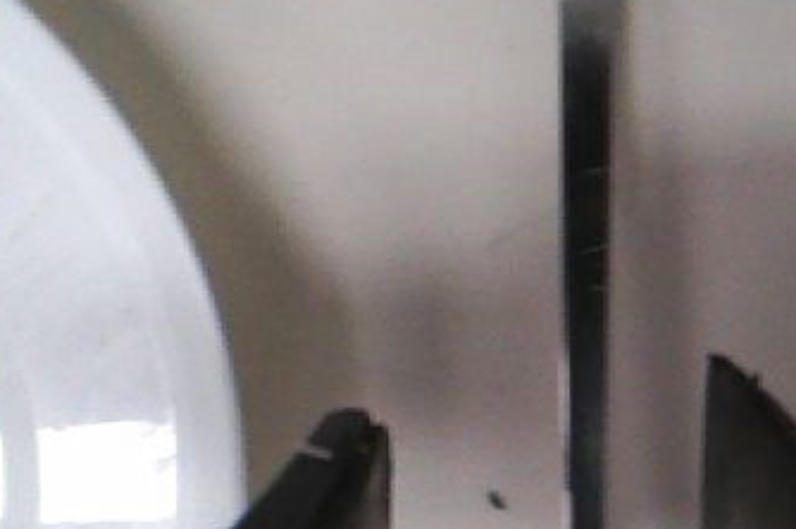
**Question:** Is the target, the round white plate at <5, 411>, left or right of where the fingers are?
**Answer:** Left

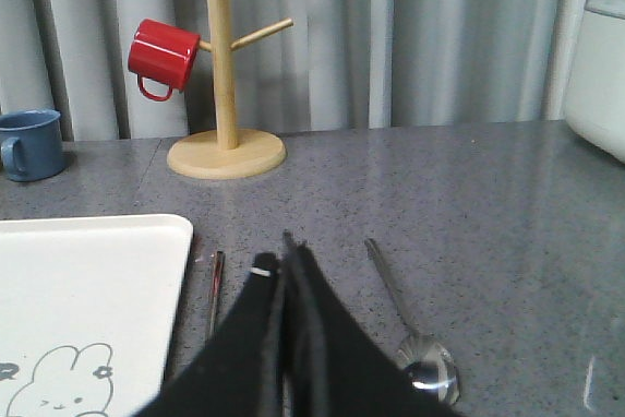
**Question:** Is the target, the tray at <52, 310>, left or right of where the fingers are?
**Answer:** Left

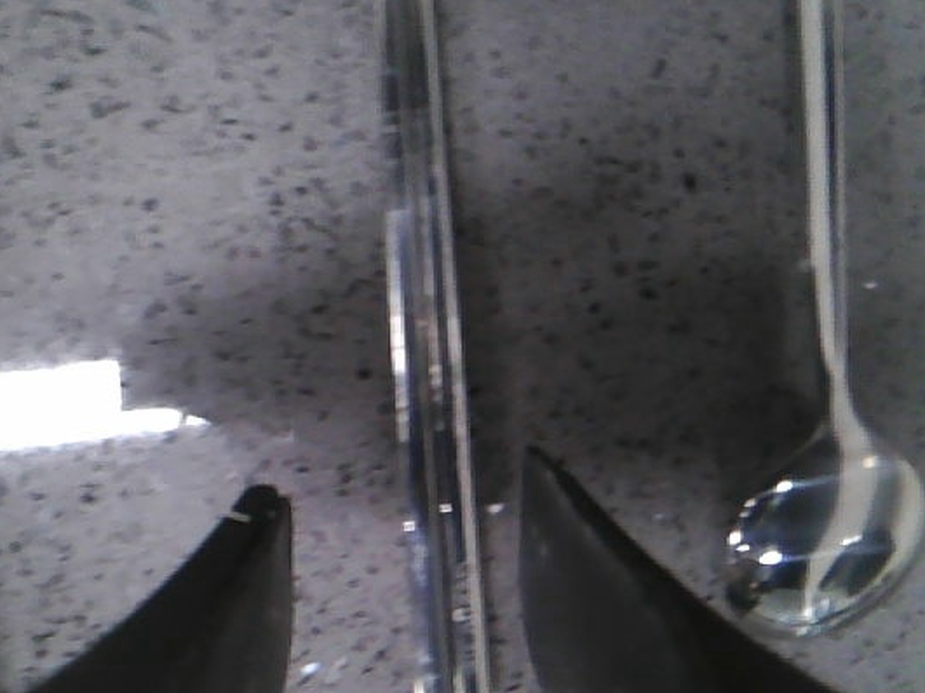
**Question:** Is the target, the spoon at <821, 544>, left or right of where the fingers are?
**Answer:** Right

